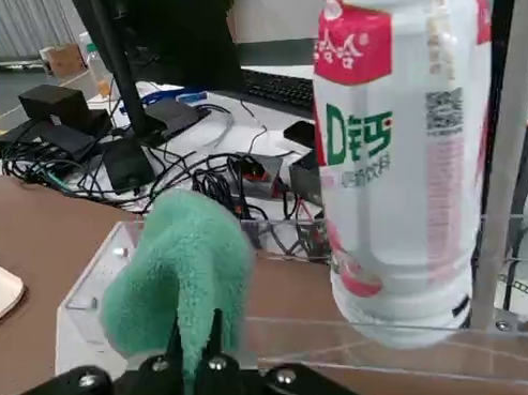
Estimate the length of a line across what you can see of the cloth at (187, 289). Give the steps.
True size ≈ 4.7 cm
Edge pixels: (131, 258), (241, 319)
Apparent size = √((241 − 131)² + (319 − 258)²) = 126 px
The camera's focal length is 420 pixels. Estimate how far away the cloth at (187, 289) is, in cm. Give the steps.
Distance from the camera = focal length × true size / apparent size = 420 × 4.7 / 126 = 15.7 cm
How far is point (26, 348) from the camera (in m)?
0.492
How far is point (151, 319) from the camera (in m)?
0.155
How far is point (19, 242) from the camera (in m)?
0.688
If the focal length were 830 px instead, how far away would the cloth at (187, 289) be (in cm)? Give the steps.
Distance from the camera = focal length × true size / apparent size = 830 × 4.7 / 126 = 31.0 cm
